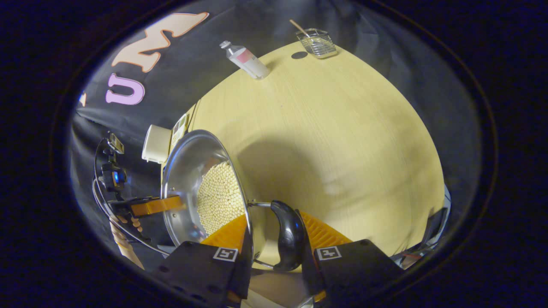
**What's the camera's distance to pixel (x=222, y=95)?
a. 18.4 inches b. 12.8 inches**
a

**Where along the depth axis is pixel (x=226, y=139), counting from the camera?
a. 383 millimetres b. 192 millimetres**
a

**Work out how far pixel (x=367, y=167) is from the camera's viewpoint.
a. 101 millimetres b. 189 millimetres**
b

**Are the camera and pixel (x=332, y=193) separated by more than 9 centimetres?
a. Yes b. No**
a

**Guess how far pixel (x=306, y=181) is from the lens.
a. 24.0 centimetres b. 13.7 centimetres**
a

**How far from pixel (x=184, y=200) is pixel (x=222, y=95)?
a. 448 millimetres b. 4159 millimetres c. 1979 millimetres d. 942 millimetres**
a

